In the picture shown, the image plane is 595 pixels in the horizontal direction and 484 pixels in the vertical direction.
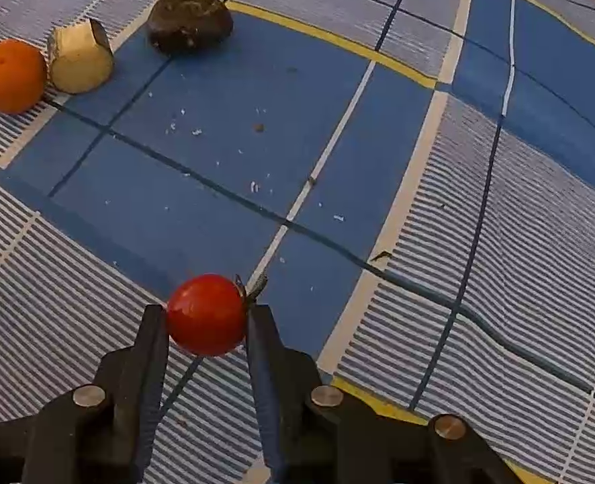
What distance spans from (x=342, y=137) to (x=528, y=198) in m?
0.097

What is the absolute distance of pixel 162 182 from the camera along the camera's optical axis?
0.162 meters

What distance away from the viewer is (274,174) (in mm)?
169

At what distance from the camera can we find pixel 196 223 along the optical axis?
0.518 ft

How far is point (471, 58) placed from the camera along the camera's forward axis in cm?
20.5

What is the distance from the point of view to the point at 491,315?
0.510ft

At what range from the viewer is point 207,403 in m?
0.133

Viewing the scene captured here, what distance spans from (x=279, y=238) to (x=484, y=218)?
0.302ft

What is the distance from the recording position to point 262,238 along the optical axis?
158 millimetres

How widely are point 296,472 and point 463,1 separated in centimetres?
27.8

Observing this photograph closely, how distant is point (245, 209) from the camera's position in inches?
6.39

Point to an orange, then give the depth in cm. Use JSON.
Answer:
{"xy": [11, 74], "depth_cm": 14.3}

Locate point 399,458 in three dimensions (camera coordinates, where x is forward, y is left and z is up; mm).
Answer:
(73, -22, -43)

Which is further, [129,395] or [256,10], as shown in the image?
[256,10]

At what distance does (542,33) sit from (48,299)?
0.333 metres

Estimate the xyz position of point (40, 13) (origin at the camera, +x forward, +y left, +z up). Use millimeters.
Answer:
(193, 156, 144)

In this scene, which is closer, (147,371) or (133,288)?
(147,371)

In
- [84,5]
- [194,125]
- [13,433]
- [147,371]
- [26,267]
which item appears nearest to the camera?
[13,433]
